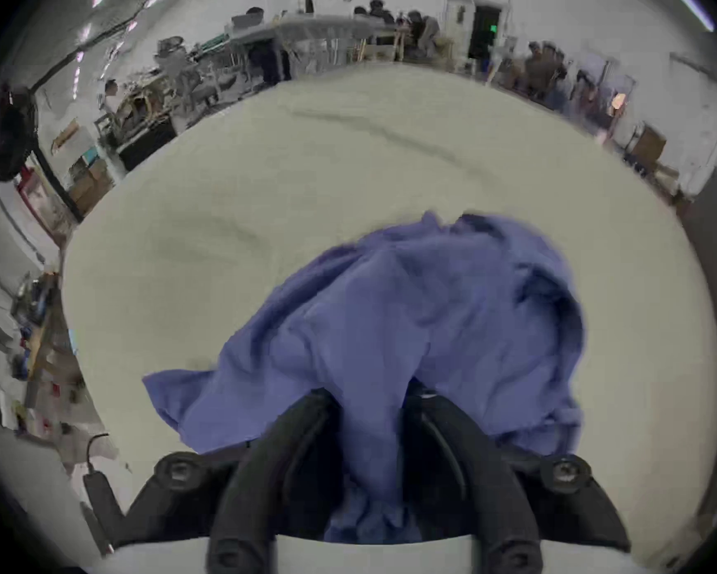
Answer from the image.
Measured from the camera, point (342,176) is 262mm away.
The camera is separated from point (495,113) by 467mm.
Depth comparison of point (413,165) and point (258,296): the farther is point (413,165).
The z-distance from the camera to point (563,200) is 267mm.
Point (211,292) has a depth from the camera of 189mm.
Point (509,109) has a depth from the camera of 533mm.
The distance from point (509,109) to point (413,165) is 680mm.
